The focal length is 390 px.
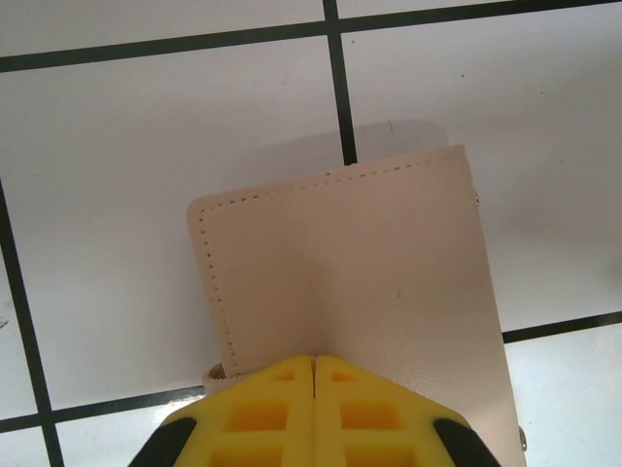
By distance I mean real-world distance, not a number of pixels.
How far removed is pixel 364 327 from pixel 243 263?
0.034 meters

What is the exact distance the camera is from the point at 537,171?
0.117 meters

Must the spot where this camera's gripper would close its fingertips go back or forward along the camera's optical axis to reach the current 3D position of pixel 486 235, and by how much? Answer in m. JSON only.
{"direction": "forward", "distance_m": 0.024}

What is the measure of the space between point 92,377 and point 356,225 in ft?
0.291

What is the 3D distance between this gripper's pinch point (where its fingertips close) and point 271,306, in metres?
0.020

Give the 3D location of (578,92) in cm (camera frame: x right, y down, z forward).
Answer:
(8.2, -4.4, 11.6)

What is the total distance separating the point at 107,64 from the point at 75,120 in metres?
0.018

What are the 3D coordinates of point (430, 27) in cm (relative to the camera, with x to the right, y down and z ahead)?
(3.5, -6.0, 11.1)

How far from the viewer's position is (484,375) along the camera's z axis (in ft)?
0.336

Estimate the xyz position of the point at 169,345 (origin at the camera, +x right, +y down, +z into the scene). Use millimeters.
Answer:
(-41, 32, 112)

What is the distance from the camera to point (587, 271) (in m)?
0.122

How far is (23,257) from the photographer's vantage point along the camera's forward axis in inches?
4.22

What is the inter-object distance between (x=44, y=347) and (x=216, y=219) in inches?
2.67

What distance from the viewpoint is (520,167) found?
117mm

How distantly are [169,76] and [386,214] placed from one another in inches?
2.78

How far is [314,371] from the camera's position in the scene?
8.4cm

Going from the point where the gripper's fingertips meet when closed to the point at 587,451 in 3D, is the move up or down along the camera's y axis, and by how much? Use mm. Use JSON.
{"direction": "down", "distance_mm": 38}

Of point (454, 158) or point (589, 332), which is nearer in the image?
point (454, 158)

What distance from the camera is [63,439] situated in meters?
0.113

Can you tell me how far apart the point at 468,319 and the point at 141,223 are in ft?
0.308

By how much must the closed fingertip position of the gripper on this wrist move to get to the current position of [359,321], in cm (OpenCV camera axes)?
(1.1, -1.3, 0.3)

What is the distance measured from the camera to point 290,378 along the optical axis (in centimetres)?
8.0

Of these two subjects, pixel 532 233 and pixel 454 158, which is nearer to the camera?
pixel 454 158

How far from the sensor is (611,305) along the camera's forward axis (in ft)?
0.405
